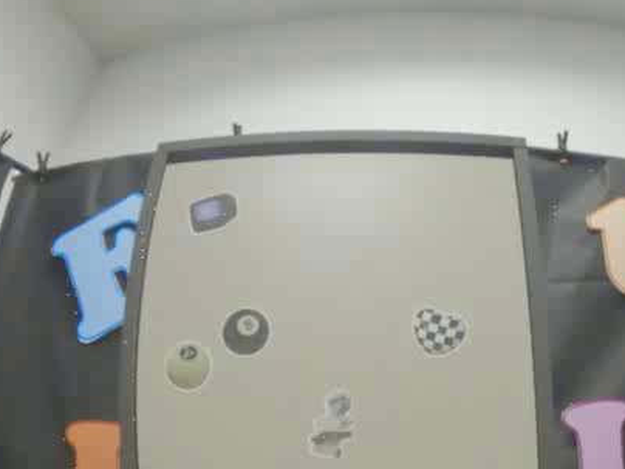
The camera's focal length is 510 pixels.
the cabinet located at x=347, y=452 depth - 37.6 centimetres
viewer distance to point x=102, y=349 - 113.3 centimetres
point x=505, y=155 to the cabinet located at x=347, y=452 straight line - 36.8 centimetres
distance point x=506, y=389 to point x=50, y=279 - 124.1 centimetres
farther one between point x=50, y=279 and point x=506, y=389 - point x=50, y=279
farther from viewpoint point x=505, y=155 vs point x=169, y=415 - point x=505, y=155
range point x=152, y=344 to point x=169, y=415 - 7.6 centimetres
